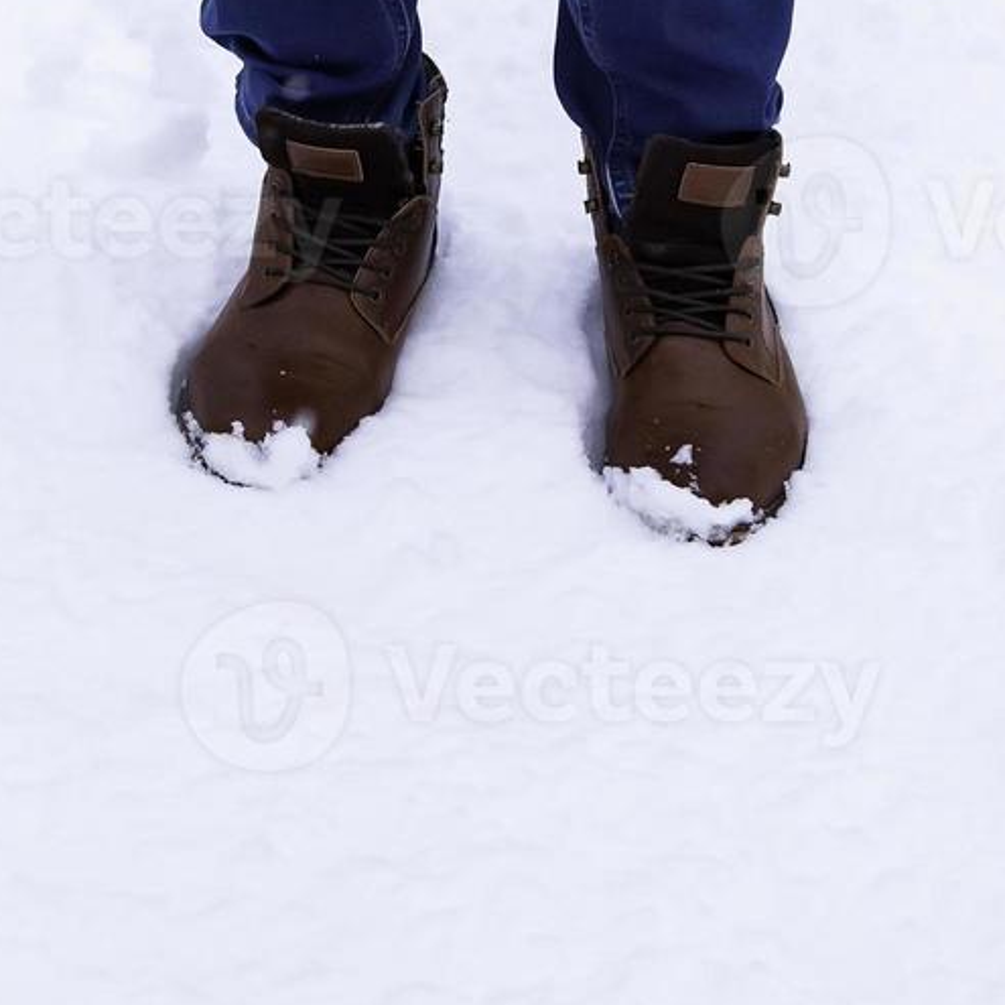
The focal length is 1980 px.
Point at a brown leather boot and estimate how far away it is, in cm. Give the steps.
Position in the image: (697, 340)
Edge pixels: (685, 143), (709, 539)
Apparent size = √((709 − 685)² + (539 − 143)²) = 397 px
Actual size ≈ 22.0 cm
Depth = focal length × actual size / apparent size = 1980 × 22.0 / 397 = 109.7 cm
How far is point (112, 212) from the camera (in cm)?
126.2
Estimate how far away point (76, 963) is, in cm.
95.8
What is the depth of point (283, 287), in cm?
113.0
